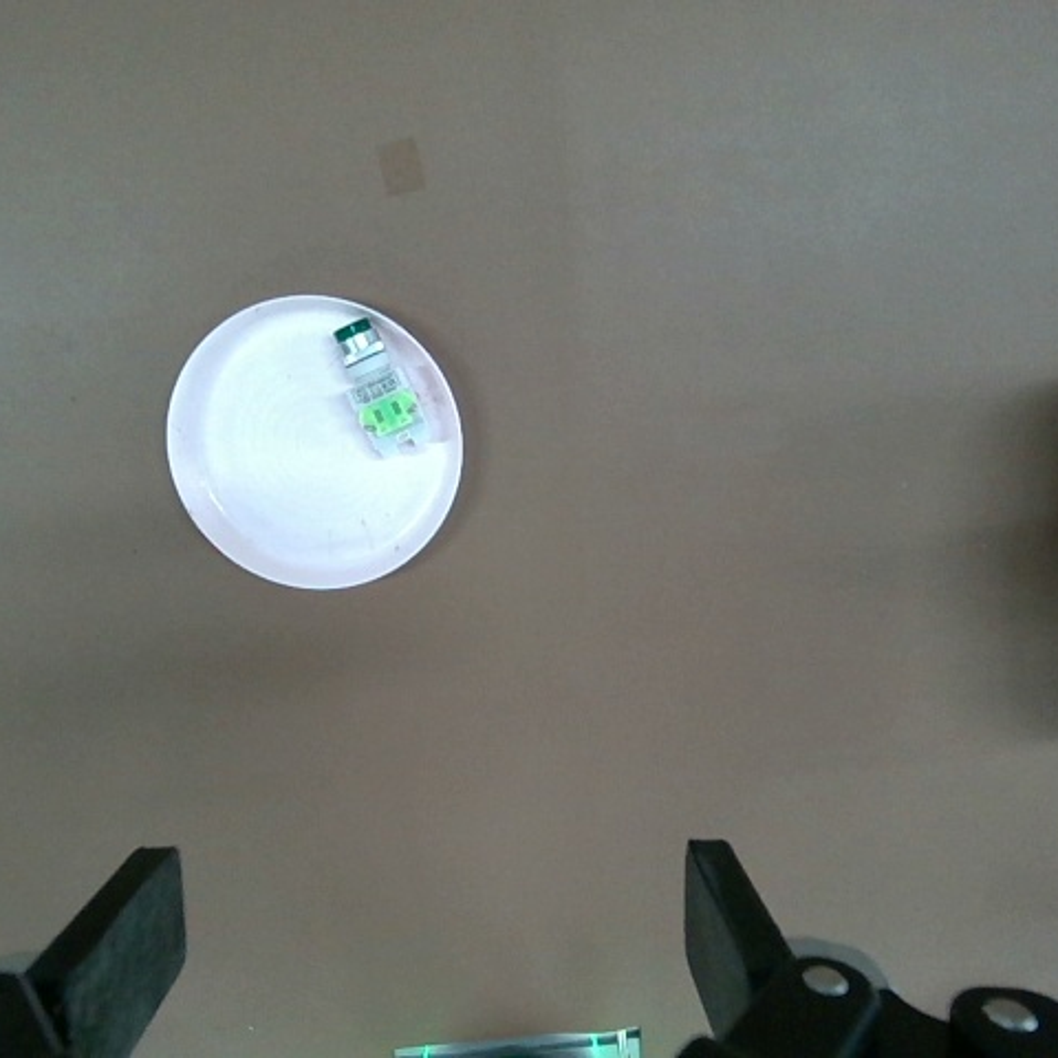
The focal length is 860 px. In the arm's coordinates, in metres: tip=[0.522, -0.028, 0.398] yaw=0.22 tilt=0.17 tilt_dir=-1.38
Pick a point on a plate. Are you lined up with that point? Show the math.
Plate: at (283, 483)
Where the gripper would land: (479, 476)
Offset right in the image ≈ -0.127 m
Offset up in the image ≈ -0.001 m
Image right, in the arm's axes = (cos(yaw), sin(yaw)) = (cos(0.22), sin(0.22)) = (0.976, 0.218)
Image up, in the arm's axes = (-sin(yaw), cos(yaw)) = (-0.218, 0.976)
Move = offset right * image right + offset up * image up = -0.127 * (0.976, 0.218) + (-0.001) * (-0.218, 0.976) = (-0.124, -0.029) m
New position = tip + move = (0.522, -0.028) + (-0.124, -0.029) = (0.398, -0.057) m
Distance to move = sqrt((-0.124)^2 + (-0.029)^2) = 0.127 m
Lined up (within 0.02 m)? 0.127 >= 0.02, so no
